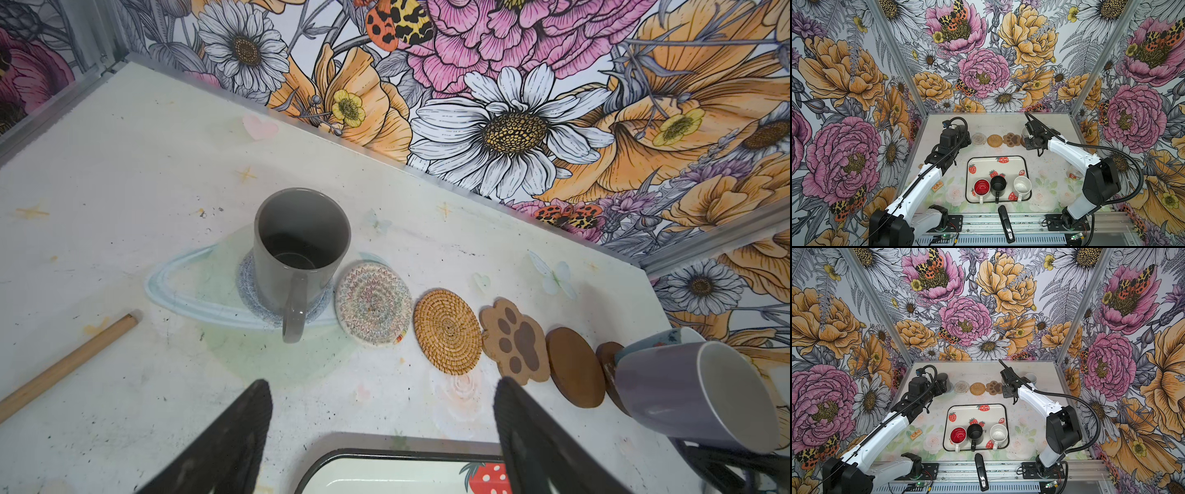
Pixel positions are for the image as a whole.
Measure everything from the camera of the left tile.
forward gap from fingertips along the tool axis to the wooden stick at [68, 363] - 0.097 m.
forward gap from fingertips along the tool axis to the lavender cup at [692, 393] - 0.113 m.
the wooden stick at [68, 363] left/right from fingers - Left 0.250 m.
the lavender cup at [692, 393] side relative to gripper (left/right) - Right.
